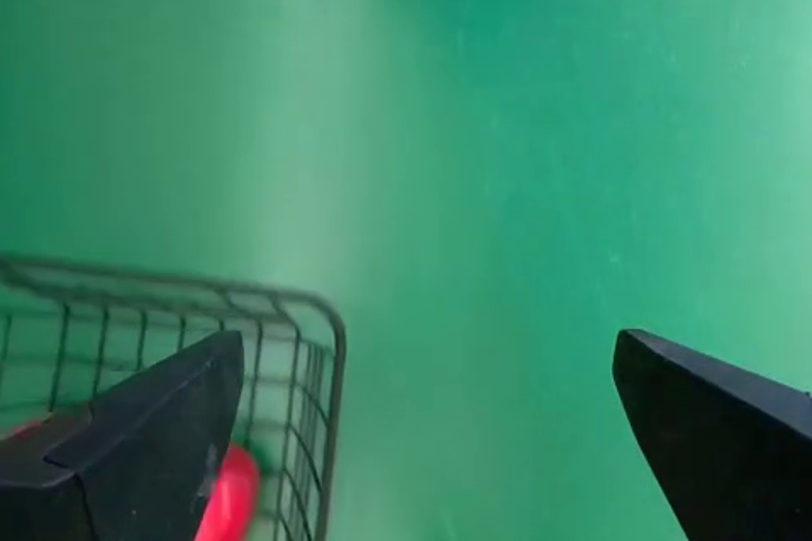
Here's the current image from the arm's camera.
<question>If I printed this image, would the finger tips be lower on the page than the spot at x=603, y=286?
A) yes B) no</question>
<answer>A) yes</answer>
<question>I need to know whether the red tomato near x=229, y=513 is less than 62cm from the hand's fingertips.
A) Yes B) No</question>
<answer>A) Yes</answer>
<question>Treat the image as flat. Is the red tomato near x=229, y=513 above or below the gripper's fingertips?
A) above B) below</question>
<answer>B) below</answer>
